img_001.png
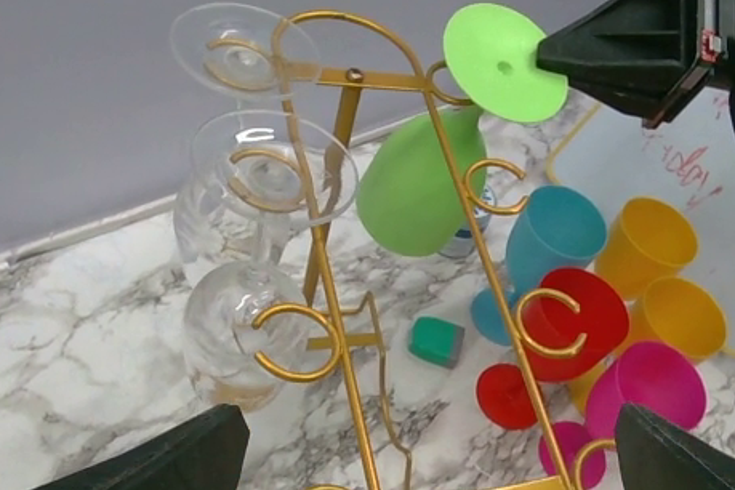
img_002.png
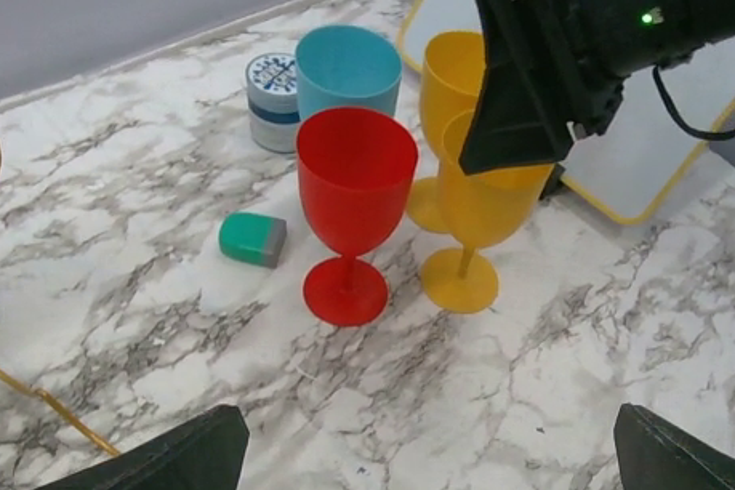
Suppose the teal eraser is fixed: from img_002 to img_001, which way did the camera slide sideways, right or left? Left.
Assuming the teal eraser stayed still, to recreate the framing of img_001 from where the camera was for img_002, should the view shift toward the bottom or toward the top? Toward the top.
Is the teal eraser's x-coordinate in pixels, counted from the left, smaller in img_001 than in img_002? No.
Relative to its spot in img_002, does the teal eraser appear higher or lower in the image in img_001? Lower.
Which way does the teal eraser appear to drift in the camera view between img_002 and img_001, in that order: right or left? Right.
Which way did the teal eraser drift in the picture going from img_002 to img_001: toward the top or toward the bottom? Toward the bottom.
